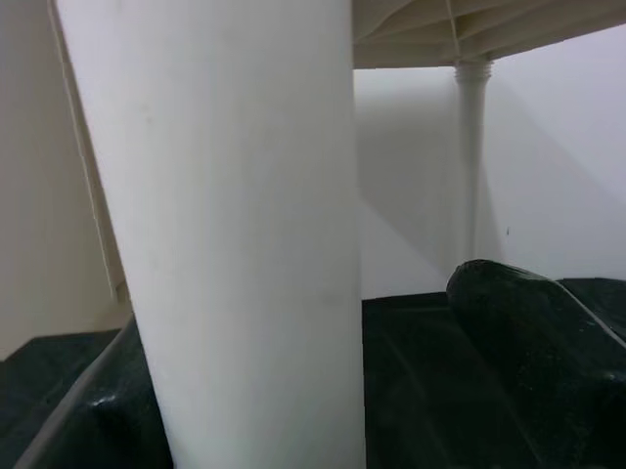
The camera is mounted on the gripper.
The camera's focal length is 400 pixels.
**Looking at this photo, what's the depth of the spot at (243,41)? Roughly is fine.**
Approximately 5 cm

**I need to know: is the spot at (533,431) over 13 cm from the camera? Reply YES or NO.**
NO

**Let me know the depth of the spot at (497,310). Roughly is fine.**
Approximately 8 cm

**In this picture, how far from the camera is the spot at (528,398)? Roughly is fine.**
Approximately 7 cm

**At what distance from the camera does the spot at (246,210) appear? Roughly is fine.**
Approximately 6 cm

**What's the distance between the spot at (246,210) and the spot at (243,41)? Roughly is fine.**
Approximately 2 cm

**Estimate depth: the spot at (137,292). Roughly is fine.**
Approximately 6 cm

